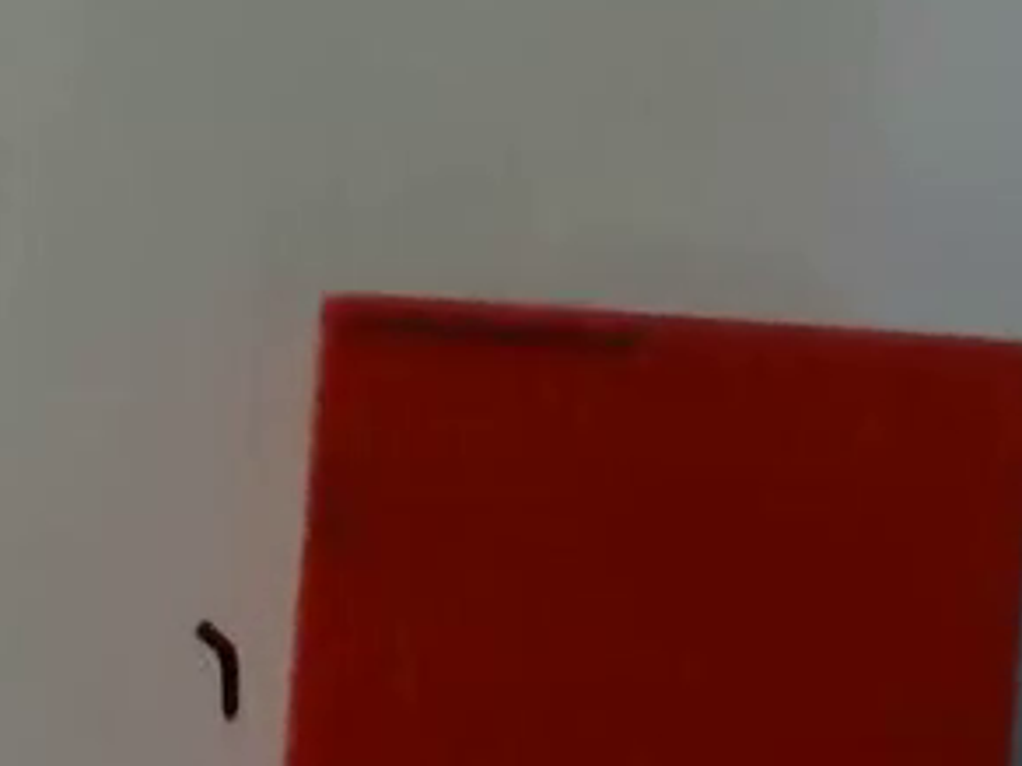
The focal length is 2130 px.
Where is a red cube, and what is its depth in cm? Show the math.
Location: (663, 592)
Endpoints: (298, 642), (1013, 704)
Apparent size = √((1013 - 298)² + (704 - 642)²) = 718 px
Physical size ≈ 4.7 cm
Depth = focal length · physical size / apparent size = 2130 · 4.7 / 718 = 13.9 cm
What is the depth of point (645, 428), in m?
0.141
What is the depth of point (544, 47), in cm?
19.2
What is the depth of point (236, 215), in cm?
19.4
